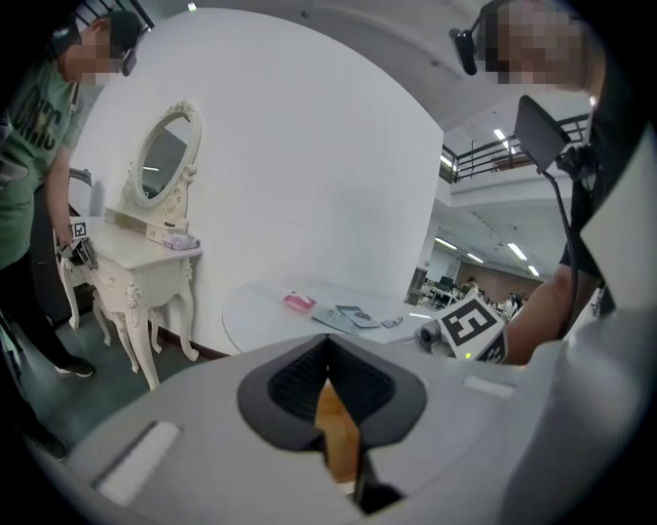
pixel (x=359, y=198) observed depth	778 mm.
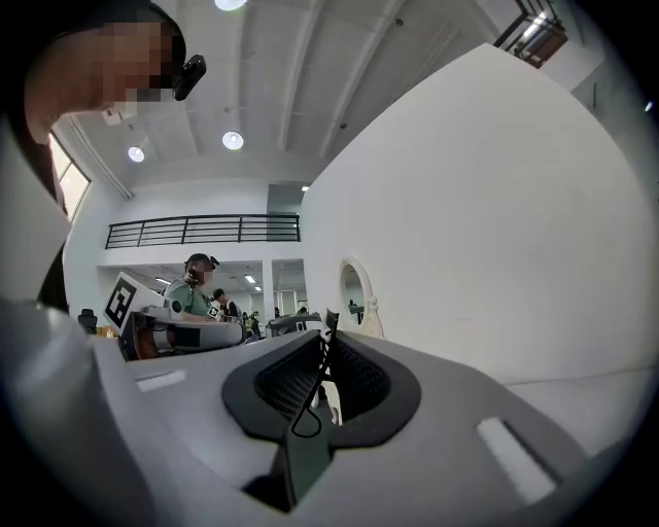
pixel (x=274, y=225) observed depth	3916 mm.
